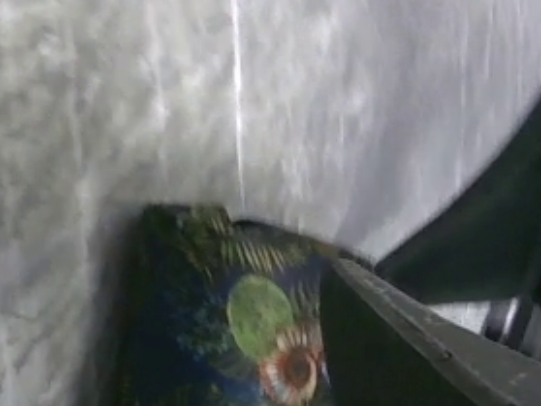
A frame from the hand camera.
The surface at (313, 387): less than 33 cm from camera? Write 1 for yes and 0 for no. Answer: 1
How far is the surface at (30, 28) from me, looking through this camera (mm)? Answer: 168
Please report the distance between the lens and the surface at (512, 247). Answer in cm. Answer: 29.8
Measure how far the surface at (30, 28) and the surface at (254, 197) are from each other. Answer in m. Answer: 0.109
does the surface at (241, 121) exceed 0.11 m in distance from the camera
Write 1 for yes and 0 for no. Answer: 1
